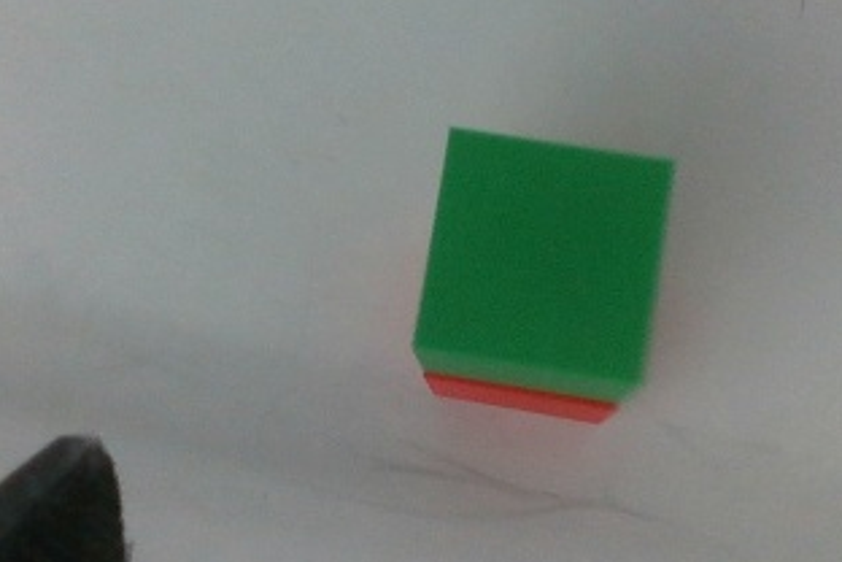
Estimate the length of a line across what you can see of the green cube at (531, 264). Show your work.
Real span: about 5.0 cm
Endpoints: (431, 249), (657, 284)
Span in pixels = sqrt((657 - 431)^2 + (284 - 249)^2) = 229 px
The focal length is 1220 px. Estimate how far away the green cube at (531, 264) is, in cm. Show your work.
Depth = focal length * real span / span in pixels = 1220 * 5.0 / 229 = 26.6 cm
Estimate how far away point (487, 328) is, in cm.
26.4
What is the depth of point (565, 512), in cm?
35.5
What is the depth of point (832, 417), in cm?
35.7
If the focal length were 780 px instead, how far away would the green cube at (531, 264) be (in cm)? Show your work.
Depth = focal length * real span / span in pixels = 780 * 5.0 / 229 = 17.0 cm
